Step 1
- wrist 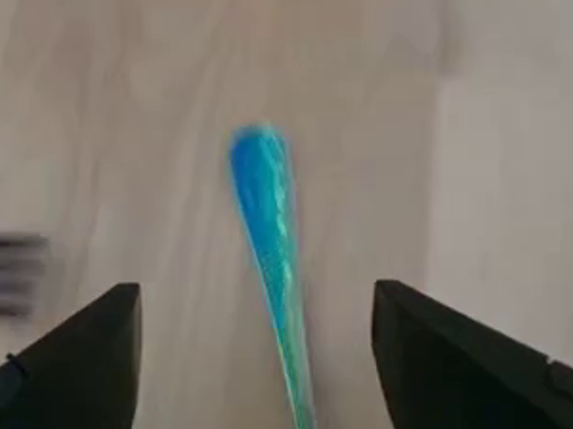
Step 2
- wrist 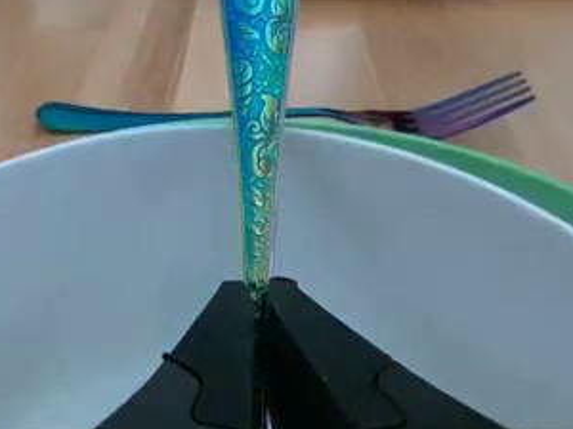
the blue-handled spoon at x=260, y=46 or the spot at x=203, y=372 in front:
the spot at x=203, y=372
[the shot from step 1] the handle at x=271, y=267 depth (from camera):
167 mm
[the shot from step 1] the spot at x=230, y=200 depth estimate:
175 mm
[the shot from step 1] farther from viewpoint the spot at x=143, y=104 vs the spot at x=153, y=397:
the spot at x=143, y=104
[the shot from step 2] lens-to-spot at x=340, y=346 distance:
80 mm
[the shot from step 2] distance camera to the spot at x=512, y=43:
328 mm
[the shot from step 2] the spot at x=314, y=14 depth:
349 mm
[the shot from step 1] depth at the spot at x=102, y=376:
75 mm
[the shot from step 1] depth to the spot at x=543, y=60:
177 mm
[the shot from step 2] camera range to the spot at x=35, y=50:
307 mm
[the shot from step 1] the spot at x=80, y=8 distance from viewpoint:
202 mm
